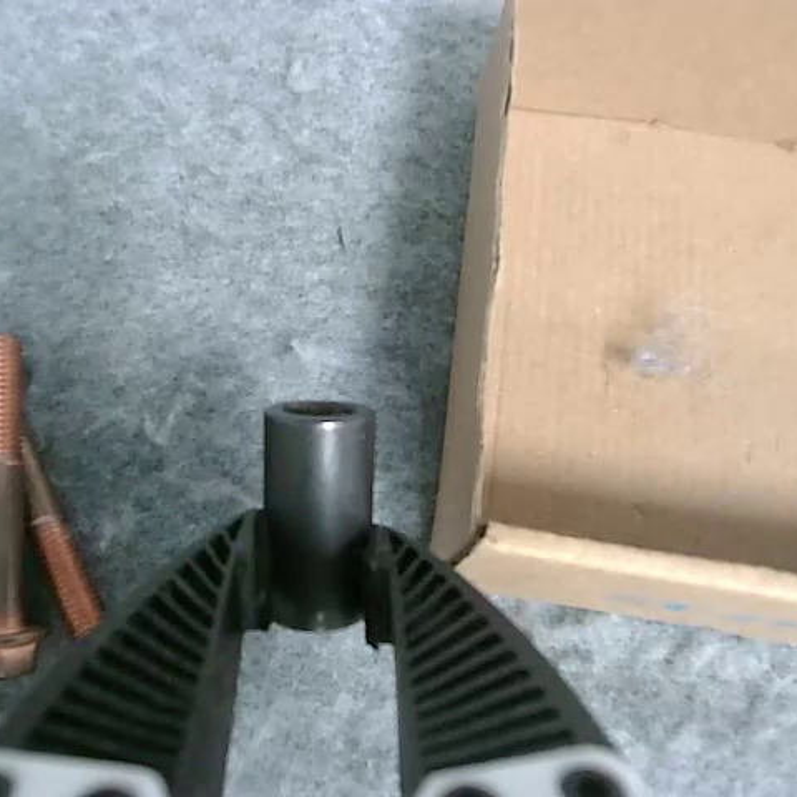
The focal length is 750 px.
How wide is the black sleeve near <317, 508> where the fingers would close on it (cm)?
Roughly 1.7 centimeters.
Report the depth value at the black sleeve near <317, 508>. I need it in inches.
Somewhere near 4.8 inches.
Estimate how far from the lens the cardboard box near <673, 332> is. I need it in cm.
Close to 20.1 centimeters.
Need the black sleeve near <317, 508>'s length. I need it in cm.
Probably 3.9 centimeters.
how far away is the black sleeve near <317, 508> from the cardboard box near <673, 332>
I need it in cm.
Straight line: 12.5 centimeters.
